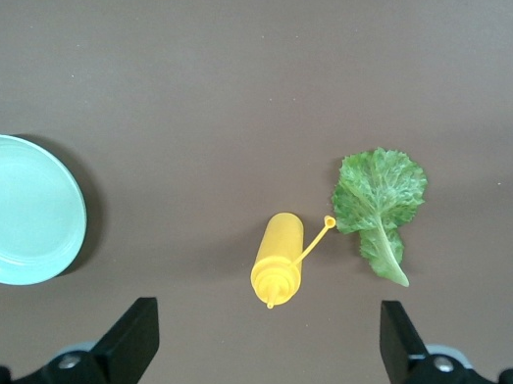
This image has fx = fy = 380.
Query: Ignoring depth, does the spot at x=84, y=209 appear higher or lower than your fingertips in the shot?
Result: higher
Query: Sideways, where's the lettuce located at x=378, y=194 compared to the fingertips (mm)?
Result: 111 mm to the right
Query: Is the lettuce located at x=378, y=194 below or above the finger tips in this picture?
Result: above
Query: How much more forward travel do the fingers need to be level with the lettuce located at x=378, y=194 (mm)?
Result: 297 mm
